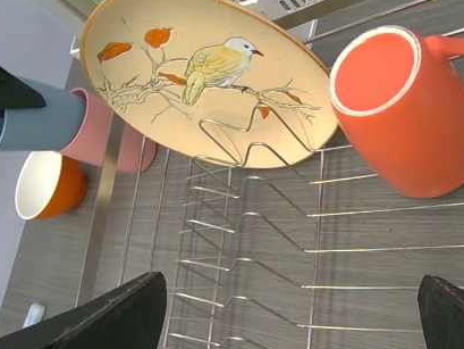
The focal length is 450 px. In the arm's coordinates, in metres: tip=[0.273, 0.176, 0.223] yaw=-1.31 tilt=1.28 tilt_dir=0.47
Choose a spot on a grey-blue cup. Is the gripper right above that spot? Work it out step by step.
Grey-blue cup: at (30, 130)
Going straight down, the gripper lands at: (459, 340)
Gap right in the picture ~ -0.343 m
Gap up in the picture ~ 0.205 m
Picture right, in the arm's axes = (cos(yaw), sin(yaw)) = (cos(-1.31), sin(-1.31)) = (0.258, -0.966)
Picture up, in the arm's axes = (-sin(yaw), cos(yaw)) = (0.966, 0.258)
Move = gap right * picture right + gap up * picture up = -0.343 * (0.258, -0.966) + 0.205 * (0.966, 0.258) = (0.110, 0.384) m
Goal = tip + move = (0.273, 0.176) + (0.110, 0.384) = (0.383, 0.560) m
Length of the move = sqrt(0.110**2 + 0.384**2) = 0.399 m
Lined up (within 0.02 m)? 0.399 >= 0.02, so no
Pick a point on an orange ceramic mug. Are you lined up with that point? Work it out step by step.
Orange ceramic mug: at (405, 108)
Going straight down, the gripper lands at: (459, 340)
Gap right in the picture ~ 0.019 m (as if seen from straight overhead; perspective puts the point's pixel left of the landing spot)
Gap up in the picture ~ 0.109 m
Picture right, in the arm's axes = (cos(yaw), sin(yaw)) = (cos(-1.31), sin(-1.31)) = (0.258, -0.966)
Picture up, in the arm's axes = (-sin(yaw), cos(yaw)) = (0.966, 0.258)
Move = gap right * picture right + gap up * picture up = 0.019 * (0.258, -0.966) + 0.109 * (0.966, 0.258) = (0.110, 0.010) m
Goal = tip + move = (0.273, 0.176) + (0.110, 0.010) = (0.383, 0.186) m
Length of the move = sqrt(0.110**2 + 0.010**2) = 0.110 m
Lined up (within 0.02 m)? 0.110 >= 0.02, so no
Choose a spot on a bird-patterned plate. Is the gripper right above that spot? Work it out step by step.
Bird-patterned plate: at (196, 71)
Going straight down, the gripper lands at: (459, 340)
Gap right in the picture ~ -0.139 m
Gap up in the picture ~ 0.200 m
Picture right, in the arm's axes = (cos(yaw), sin(yaw)) = (cos(-1.31), sin(-1.31)) = (0.258, -0.966)
Picture up, in the arm's axes = (-sin(yaw), cos(yaw)) = (0.966, 0.258)
Move = gap right * picture right + gap up * picture up = -0.139 * (0.258, -0.966) + 0.200 * (0.966, 0.258) = (0.157, 0.186) m
Goal = tip + move = (0.273, 0.176) + (0.157, 0.186) = (0.430, 0.362) m
Length of the move = sqrt(0.157**2 + 0.186**2) = 0.243 m
Lined up (within 0.02 m)? 0.243 >= 0.02, so no
